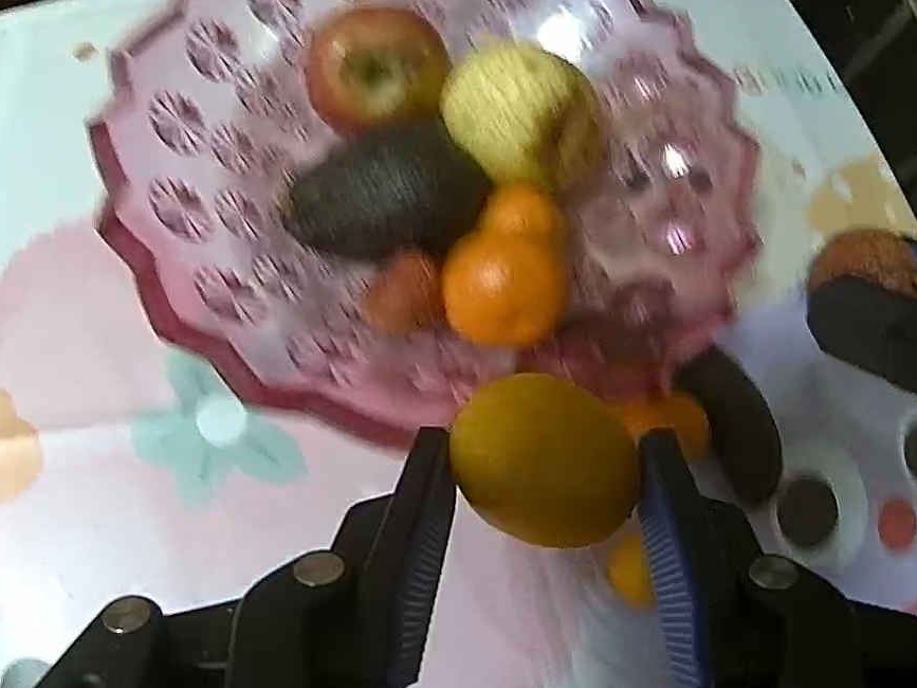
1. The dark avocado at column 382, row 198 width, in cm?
around 5.1 centimetres
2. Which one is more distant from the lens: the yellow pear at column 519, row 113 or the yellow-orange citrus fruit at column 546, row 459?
the yellow pear
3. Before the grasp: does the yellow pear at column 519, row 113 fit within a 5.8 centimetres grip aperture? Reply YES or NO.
NO
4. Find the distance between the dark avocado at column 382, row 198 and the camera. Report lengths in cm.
around 24.0 centimetres
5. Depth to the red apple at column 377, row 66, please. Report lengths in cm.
around 26.1 centimetres
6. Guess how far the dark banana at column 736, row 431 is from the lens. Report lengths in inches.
around 10.7 inches
